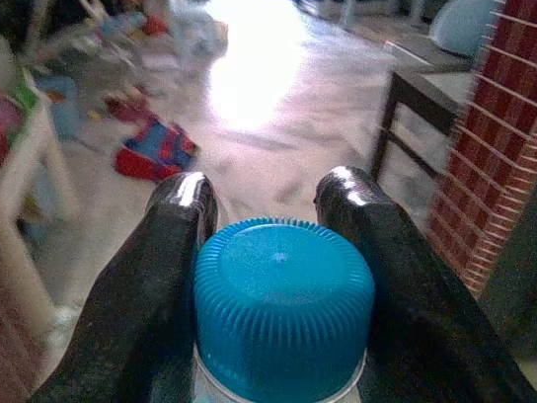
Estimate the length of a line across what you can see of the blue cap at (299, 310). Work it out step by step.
Real size ≈ 2.7 cm
Edges: (194, 310), (371, 310)
Size in pixels = 371 - 194 = 177 px
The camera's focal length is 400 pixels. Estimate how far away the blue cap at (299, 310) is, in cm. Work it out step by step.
Distance = focal length · real size / size in pixels = 400 · 2.7 / 177 = 6.1 cm
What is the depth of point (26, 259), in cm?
81.2
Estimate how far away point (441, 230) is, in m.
0.778
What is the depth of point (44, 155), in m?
1.041
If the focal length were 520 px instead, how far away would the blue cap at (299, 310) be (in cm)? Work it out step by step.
Distance = focal length · real size / size in pixels = 520 · 2.7 / 177 = 7.9 cm
